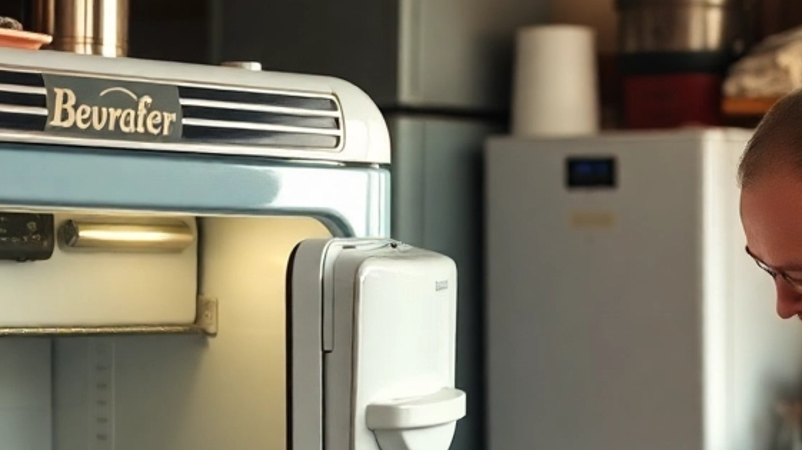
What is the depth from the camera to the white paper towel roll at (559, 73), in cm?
421.5
